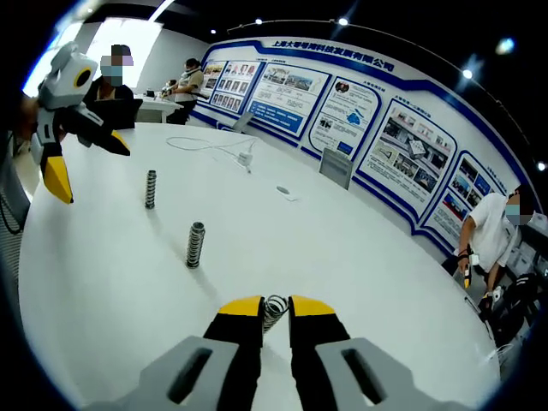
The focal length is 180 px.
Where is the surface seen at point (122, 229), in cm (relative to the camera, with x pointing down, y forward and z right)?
(2.2, 16.6, -19.7)

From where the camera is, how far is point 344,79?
1.720 m

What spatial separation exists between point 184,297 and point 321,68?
2.753 meters

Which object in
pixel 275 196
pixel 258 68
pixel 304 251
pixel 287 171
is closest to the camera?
pixel 304 251

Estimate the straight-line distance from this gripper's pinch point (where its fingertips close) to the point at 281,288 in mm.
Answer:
92

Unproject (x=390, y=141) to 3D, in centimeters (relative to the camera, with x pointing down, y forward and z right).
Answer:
(-79.5, 163.1, 128.6)

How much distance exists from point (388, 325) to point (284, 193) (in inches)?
15.84

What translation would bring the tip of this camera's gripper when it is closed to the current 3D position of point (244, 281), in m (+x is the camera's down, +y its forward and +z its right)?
(0.020, 0.073, -0.043)

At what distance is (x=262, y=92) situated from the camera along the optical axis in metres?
2.424

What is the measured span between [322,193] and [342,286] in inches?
18.37

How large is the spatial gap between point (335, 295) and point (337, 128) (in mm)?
2169

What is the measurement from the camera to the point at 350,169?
5.276 ft

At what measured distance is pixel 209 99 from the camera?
10.301 feet

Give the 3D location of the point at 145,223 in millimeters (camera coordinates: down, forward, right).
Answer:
(15, 196, -177)

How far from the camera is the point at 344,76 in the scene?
67.14 inches

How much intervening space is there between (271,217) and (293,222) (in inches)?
2.05

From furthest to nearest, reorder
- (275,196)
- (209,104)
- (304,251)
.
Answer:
(209,104) > (275,196) > (304,251)

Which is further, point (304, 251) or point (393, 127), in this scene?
point (393, 127)

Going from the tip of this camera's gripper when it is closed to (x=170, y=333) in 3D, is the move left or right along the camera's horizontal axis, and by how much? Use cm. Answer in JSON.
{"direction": "left", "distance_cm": 9.5}

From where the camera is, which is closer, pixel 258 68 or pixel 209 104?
pixel 258 68

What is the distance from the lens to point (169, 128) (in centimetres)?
62.8

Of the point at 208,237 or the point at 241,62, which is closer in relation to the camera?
the point at 208,237

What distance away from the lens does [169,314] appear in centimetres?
12.3

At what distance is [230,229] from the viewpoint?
272 millimetres

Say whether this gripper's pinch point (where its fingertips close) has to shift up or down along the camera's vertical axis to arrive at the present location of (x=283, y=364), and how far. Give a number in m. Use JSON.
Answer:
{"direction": "down", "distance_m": 0.082}

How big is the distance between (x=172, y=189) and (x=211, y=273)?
7.45 inches

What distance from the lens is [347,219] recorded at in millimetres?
544
